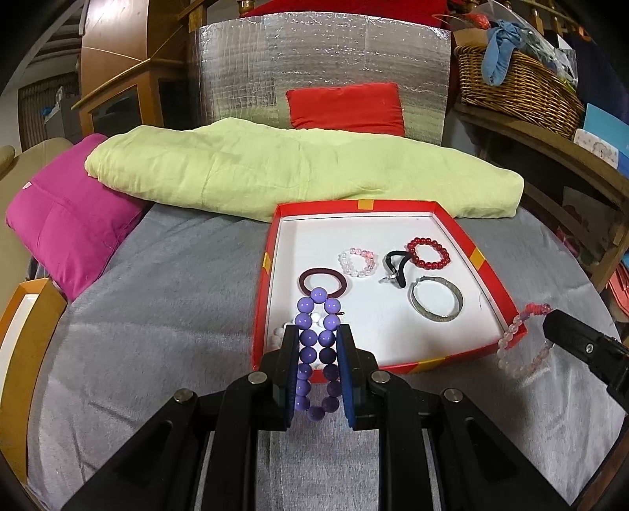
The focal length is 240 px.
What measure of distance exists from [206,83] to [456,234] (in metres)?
0.980

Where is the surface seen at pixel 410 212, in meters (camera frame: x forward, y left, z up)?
(0.370, -0.160, 0.096)

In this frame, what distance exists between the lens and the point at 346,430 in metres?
0.154

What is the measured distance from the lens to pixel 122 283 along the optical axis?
273 millimetres

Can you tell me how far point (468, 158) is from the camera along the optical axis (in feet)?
1.298

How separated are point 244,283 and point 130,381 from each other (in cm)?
17.6

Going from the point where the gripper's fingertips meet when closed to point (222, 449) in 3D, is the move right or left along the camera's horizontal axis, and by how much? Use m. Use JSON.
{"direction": "left", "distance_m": 0.024}

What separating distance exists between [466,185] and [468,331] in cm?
30.2

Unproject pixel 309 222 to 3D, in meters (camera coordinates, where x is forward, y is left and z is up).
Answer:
(0.363, 0.007, 0.072)

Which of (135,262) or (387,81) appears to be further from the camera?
(387,81)

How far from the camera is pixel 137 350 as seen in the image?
20.0 centimetres

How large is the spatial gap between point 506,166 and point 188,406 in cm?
119.4

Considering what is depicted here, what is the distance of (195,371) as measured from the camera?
19.1cm

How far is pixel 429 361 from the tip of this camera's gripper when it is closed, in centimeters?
10.3

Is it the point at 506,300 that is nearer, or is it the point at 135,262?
the point at 506,300

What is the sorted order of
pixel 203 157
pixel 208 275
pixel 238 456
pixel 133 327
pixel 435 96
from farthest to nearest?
pixel 435 96
pixel 203 157
pixel 208 275
pixel 133 327
pixel 238 456

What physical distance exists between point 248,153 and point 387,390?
413mm

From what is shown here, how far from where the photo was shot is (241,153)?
0.378 meters

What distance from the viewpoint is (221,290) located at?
268 millimetres

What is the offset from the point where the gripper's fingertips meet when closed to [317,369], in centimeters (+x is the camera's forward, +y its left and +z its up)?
(4.6, -0.3, -4.2)

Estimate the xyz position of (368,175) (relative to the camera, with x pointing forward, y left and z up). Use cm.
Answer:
(37.4, -9.1, 15.8)

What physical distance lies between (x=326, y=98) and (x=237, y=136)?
1.419ft

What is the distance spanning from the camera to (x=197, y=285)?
274 mm

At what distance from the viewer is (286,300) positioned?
9.77 inches

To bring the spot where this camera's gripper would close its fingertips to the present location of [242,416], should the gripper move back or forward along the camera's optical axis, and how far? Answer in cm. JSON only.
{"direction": "back", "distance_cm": 7.0}

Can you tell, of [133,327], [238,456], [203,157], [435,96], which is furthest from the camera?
[435,96]

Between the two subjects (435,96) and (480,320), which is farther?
(435,96)
